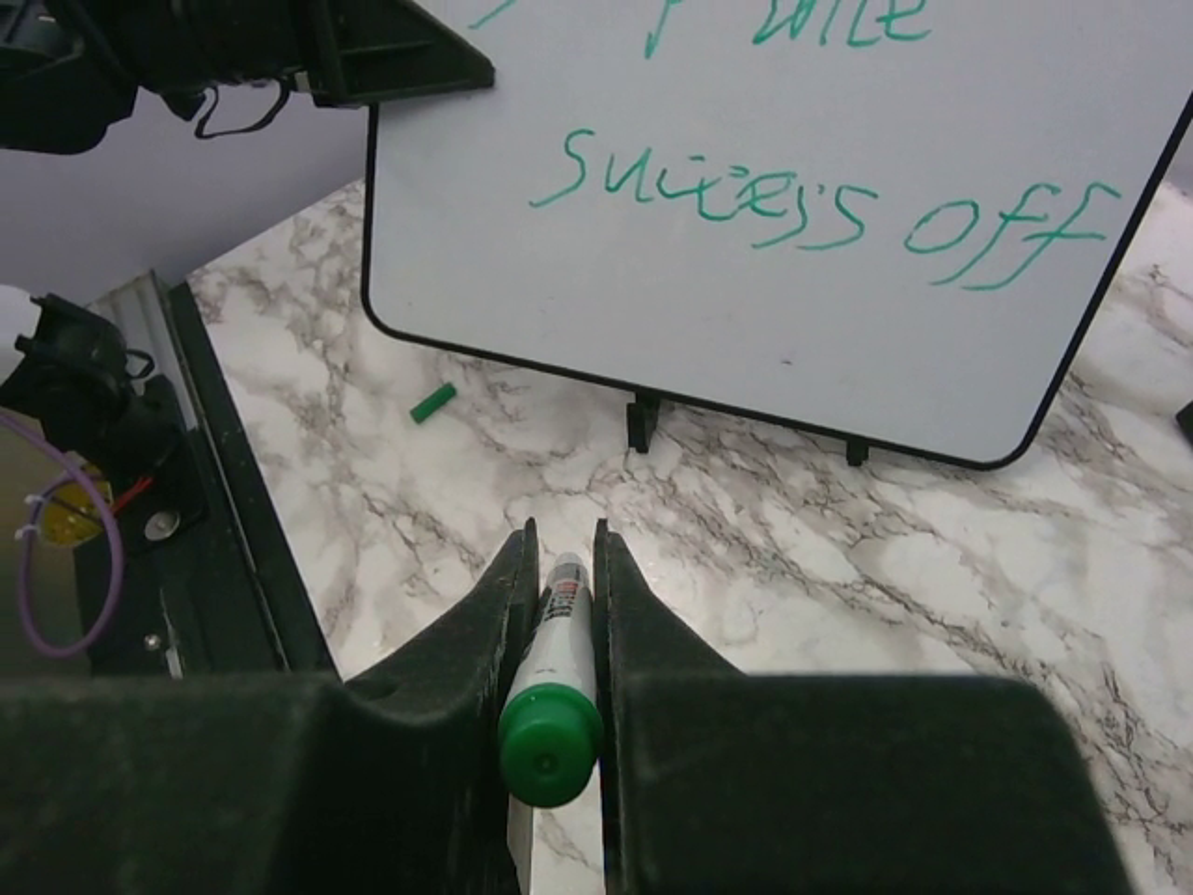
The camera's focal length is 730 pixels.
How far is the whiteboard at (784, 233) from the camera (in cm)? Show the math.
Actual size ≈ 41.9 cm
Edges: (368, 233), (1132, 233)
Size in the image = 1132 - 368 = 764 px
Distance = focal length × actual size / size in the image = 730 × 41.9 / 764 = 40.0 cm
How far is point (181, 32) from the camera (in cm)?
36.9
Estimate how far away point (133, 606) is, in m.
0.540
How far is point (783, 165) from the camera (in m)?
0.391
